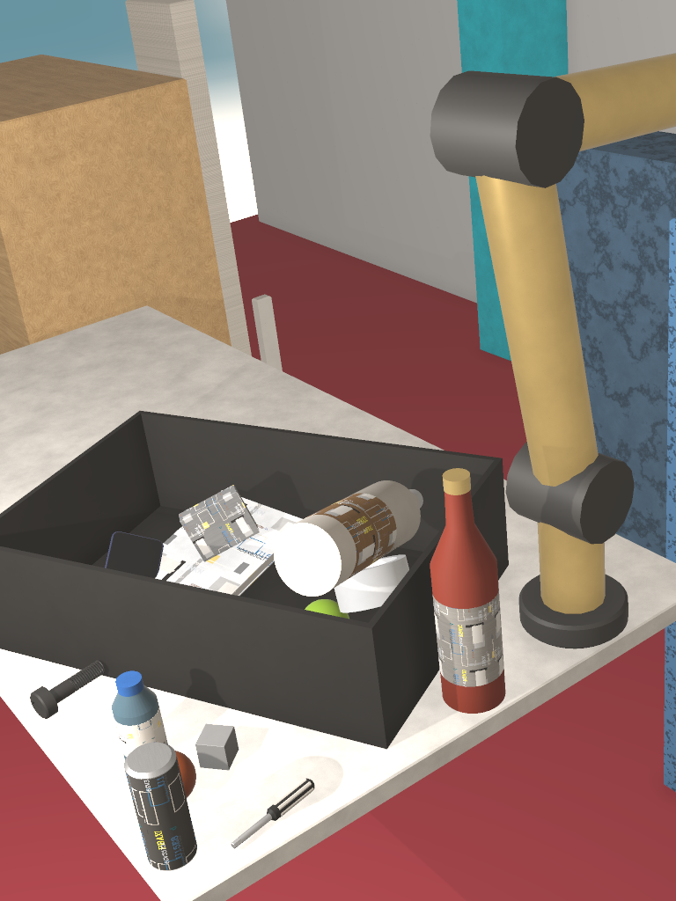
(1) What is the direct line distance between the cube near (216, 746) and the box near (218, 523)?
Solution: 0.39 metres
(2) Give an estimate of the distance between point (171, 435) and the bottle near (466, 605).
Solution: 0.68 metres
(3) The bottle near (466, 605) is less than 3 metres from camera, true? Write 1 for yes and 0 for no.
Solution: 1
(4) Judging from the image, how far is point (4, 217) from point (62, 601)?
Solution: 1.41 metres
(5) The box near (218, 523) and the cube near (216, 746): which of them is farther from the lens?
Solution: the box
